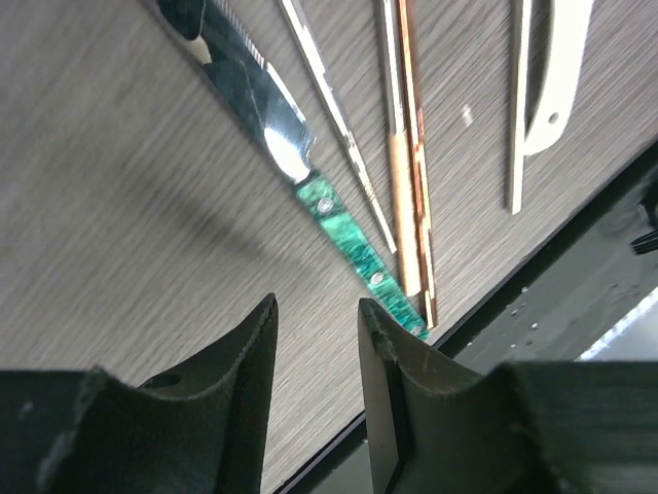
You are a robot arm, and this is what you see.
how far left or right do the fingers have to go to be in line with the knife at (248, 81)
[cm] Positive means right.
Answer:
-2.2
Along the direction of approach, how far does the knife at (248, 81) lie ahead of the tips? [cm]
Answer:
3.8
